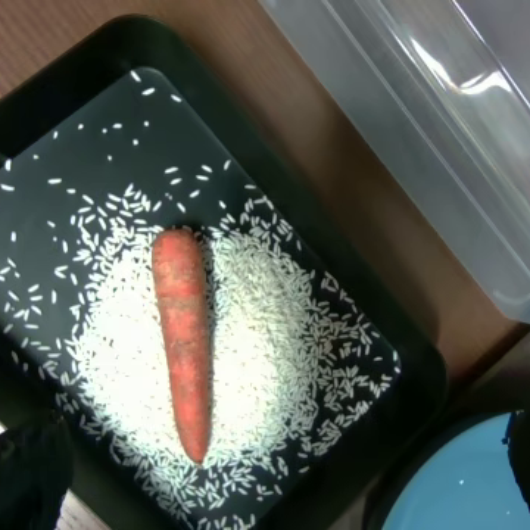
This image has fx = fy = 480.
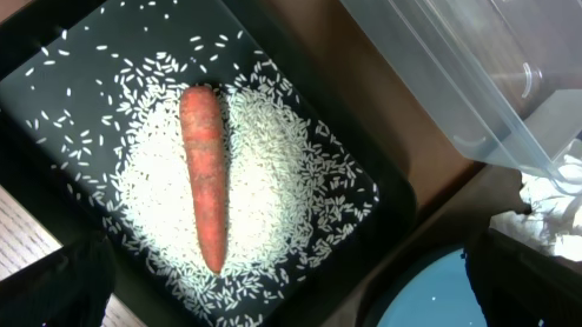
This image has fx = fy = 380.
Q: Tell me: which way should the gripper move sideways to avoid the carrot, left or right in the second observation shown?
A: right
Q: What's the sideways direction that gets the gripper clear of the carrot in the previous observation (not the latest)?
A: right
